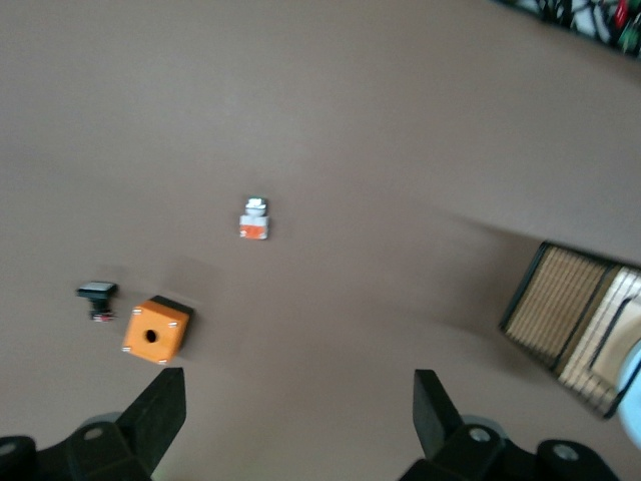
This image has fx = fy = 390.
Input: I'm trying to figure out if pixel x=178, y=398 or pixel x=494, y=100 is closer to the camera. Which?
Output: pixel x=178, y=398
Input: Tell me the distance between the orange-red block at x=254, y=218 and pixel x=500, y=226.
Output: 14.9 inches
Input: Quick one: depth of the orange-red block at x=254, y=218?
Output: 23.2 inches
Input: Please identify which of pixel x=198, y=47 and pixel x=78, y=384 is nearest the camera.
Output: pixel x=198, y=47
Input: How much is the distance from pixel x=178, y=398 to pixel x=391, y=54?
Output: 22.1 inches
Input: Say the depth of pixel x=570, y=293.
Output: 20.1 inches
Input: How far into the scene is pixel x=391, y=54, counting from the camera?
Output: 22.4 inches
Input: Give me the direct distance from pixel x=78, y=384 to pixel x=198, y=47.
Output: 23.5 inches
